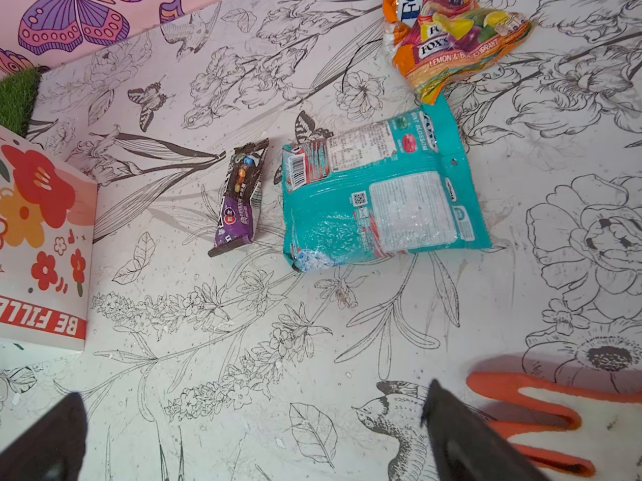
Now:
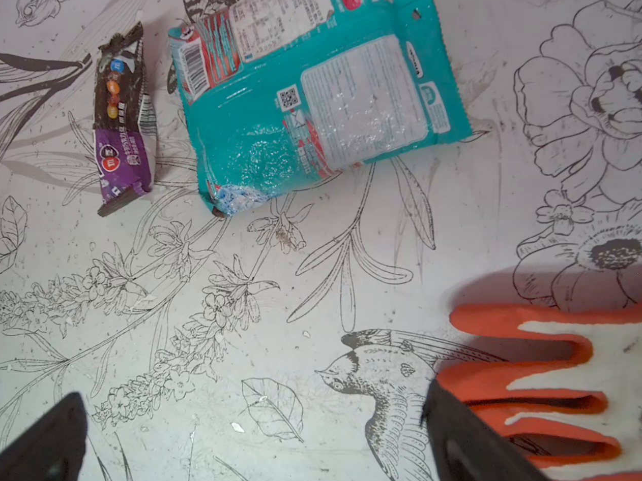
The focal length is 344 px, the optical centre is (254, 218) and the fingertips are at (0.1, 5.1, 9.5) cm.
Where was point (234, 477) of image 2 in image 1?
out of view
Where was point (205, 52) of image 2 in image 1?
[306, 162]
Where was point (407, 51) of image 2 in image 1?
[445, 183]
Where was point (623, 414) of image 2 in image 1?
out of view
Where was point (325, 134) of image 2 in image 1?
[381, 226]
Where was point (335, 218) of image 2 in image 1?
[382, 289]
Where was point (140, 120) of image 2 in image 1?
[252, 197]
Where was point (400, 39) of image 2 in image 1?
[440, 175]
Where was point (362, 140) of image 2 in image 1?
[408, 235]
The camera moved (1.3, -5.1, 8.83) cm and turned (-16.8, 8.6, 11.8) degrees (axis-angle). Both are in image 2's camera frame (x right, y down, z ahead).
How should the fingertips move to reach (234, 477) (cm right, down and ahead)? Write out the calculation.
Match in image 1: out of view, so can't triangulate
Depth ≈ 22.7 cm
Right of the camera ≈ -1.3 cm
Down from the camera ≈ 16.0 cm
From the fingertips = (right, down, depth) − fingertips = (-1.3, 16.0, 22.7) − (0.1, 5.1, 9.5) = (-1.4, 10.9, 13.2) cm
If I closed now, would that point be between the fingertips? no
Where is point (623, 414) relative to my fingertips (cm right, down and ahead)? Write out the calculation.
Match in image 1: out of view, so can't triangulate
Depth ≈ 15.8 cm
Right of the camera ≈ 17.0 cm
Down from the camera ≈ 8.4 cm
From the fingertips = (right, down, depth) − fingertips = (17.0, 8.4, 15.8) − (0.1, 5.1, 9.5) = (16.9, 3.3, 6.3) cm
If I closed now, would that point be between the fingertips? no
